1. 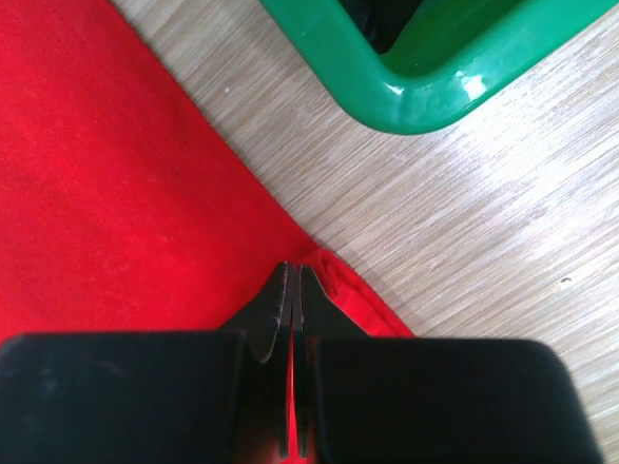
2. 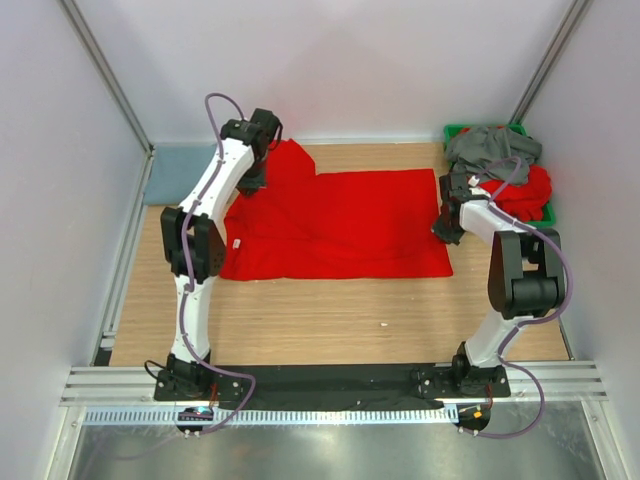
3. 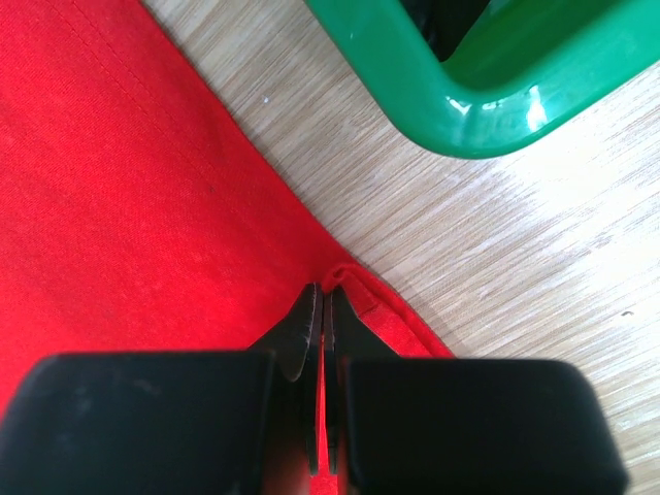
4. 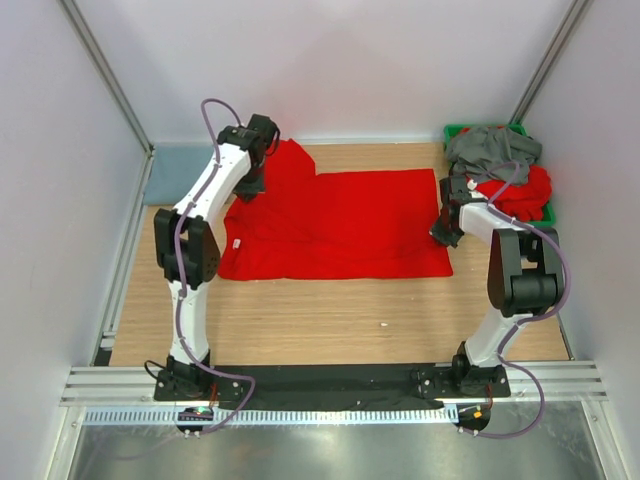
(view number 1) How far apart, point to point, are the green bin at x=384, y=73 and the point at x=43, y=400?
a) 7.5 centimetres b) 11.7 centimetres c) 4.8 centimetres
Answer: a)
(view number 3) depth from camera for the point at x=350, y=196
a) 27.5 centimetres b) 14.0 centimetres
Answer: b)
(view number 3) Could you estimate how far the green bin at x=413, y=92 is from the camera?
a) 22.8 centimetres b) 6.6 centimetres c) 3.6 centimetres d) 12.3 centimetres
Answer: b)
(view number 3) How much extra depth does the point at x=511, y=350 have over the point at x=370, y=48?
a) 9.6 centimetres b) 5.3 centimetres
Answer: a)
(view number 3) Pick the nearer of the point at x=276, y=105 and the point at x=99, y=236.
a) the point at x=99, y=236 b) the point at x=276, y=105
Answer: b)
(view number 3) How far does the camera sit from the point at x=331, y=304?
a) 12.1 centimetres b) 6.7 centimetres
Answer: a)
